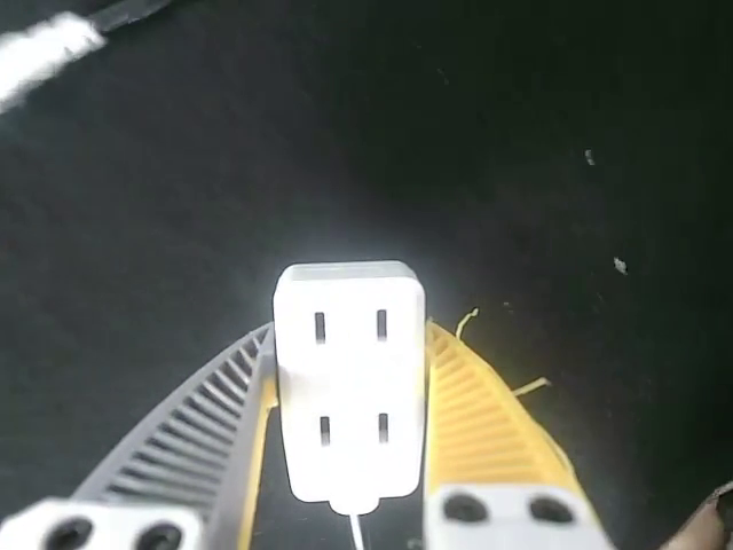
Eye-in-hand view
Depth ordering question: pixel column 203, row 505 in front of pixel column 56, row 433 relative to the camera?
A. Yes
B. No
A.
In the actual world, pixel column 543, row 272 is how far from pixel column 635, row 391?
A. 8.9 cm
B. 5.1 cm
B.
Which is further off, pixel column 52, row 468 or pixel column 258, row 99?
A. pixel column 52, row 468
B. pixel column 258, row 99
A.
